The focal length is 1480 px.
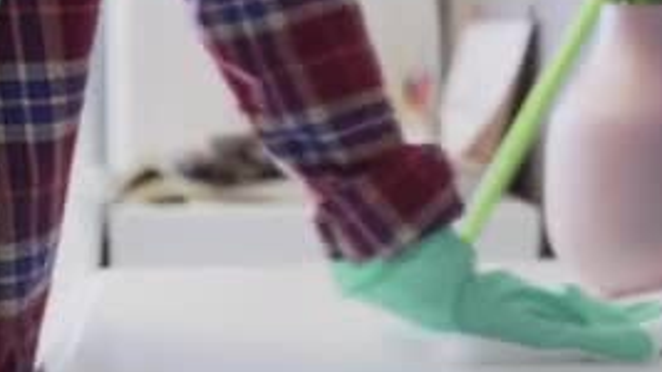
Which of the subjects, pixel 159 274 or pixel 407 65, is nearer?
pixel 159 274

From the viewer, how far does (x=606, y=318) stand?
884mm

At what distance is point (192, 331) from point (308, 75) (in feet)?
0.60

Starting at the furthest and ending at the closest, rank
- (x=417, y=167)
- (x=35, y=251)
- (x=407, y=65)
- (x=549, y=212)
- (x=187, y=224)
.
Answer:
(x=407, y=65), (x=187, y=224), (x=549, y=212), (x=417, y=167), (x=35, y=251)

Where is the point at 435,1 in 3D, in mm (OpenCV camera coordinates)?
(156, -276, 2211)

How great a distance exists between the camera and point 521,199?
1677 mm

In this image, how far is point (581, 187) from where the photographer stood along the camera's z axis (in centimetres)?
103

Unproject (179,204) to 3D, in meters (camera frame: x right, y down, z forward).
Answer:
(-0.17, 0.02, 1.66)

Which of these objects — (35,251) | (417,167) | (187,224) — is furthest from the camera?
(187,224)

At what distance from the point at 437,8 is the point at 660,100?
1241 mm

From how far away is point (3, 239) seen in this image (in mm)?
724

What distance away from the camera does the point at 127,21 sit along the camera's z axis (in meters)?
2.09

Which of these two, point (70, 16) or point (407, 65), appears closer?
point (70, 16)

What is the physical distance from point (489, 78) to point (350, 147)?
968 millimetres

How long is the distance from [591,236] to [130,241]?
683 millimetres

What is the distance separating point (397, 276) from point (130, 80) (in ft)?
4.15

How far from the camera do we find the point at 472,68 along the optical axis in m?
1.90

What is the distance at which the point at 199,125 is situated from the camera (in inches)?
82.4

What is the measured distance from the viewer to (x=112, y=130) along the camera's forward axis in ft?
7.06

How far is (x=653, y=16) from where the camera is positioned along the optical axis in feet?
3.34

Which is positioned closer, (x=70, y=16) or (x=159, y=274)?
(x=70, y=16)

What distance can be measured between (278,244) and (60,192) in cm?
83

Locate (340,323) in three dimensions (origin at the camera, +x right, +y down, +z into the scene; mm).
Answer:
(6, 88, 946)
